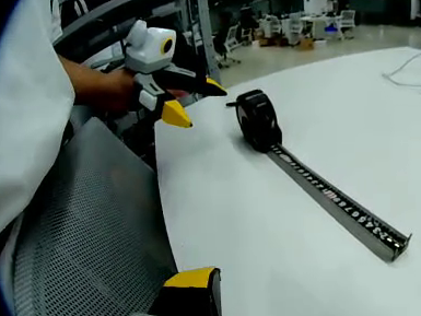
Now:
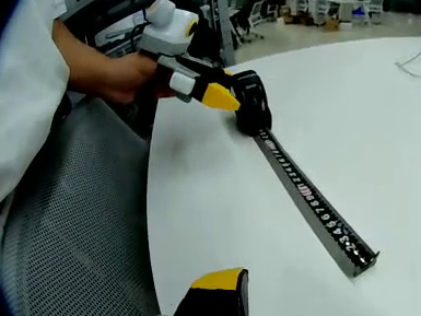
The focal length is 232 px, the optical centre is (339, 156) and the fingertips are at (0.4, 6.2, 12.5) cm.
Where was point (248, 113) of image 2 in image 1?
[259, 131]
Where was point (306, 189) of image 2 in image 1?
[331, 193]
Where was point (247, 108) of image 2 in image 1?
[258, 126]
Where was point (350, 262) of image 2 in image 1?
[387, 249]
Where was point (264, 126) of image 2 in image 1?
[275, 142]
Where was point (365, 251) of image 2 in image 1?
[397, 237]
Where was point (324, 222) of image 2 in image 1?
[355, 218]
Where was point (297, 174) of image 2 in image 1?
[319, 181]
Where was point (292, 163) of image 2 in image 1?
[311, 172]
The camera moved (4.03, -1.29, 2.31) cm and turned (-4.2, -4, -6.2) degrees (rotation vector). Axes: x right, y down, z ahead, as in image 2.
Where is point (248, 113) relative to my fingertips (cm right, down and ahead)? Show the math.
In image 1: (259, 131)
Lens distortion: too large to triangulate
Depth ≈ 30.6 cm
Right of the camera ≈ -12.9 cm
Down from the camera ≈ -6.2 cm
From the fingertips = (right, down, depth) - fingertips = (-12.9, -6.2, 30.6) - (0.4, 6.2, 12.5) = (-13.3, -12.4, 18.1) cm
Would closing now pinch that exact spot? no
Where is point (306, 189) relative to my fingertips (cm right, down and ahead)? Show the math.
In image 1: (331, 193)
Lens distortion: small
With the camera's turn undone = (331, 193) rotated by (4.2, 4, 6.2) degrees = (344, 176)
Disparity in x = 344 - 306 = 38 px
Pixels from centre = 344 - 339 = 5 px
Depth = (focal length * move right - pixels from centre * move ahead) / disparity = (232 * 4.03 - 5 * 2.31) / 38 = (934.96 - 11.55) / 38 = 923.41 / 38 = 24.3 cm
Right of the camera = (x - centre x) * depth / focal length = (306 - 339) * 24.3 / 232 = -3.5 cm
Down from the camera = (y - centre y) * depth / focal length = (189 - 156) * 24.3 / 232 = 3.5 cm
From the fingertips = (right, down, depth) - fingertips = (-3.5, 3.5, 24.3) - (0.4, 6.2, 12.5) = (-3.9, -2.7, 11.8) cm
Would closing now pinch that exact spot? no
